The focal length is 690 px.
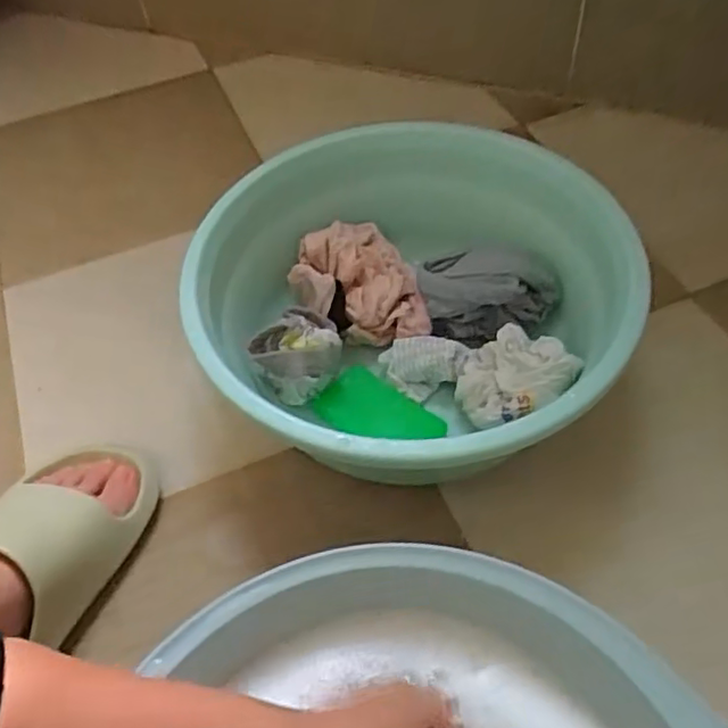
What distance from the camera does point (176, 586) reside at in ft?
1.67

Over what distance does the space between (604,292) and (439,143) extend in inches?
7.87

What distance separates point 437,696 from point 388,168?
0.43 metres

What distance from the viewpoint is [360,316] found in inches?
23.04

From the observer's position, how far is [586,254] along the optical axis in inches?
22.02

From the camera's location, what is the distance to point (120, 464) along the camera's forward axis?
532 millimetres

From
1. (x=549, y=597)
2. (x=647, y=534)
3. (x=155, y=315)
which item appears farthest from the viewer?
(x=155, y=315)

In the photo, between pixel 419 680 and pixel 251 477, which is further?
pixel 251 477

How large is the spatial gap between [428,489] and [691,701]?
0.23 m

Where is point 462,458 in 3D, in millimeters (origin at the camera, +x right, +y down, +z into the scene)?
(59, 57, 414)

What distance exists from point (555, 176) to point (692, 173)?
9.40 inches

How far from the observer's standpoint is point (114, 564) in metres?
0.49

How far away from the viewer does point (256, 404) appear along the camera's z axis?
43.8 centimetres

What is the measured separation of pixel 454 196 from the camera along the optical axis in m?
0.62

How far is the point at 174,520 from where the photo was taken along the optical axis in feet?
1.72

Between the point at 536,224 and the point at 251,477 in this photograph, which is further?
the point at 536,224

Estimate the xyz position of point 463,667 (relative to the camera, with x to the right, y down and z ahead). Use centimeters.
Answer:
(5.7, 17.2, 39.0)

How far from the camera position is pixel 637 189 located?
2.493ft

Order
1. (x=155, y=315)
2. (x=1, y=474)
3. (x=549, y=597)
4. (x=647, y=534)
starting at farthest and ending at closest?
(x=155, y=315), (x=1, y=474), (x=647, y=534), (x=549, y=597)

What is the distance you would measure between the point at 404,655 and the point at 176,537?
0.21m

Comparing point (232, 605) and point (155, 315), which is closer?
point (232, 605)

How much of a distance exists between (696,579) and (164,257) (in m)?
0.55

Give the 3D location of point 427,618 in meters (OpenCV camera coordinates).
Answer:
(0.037, 0.151, 0.406)
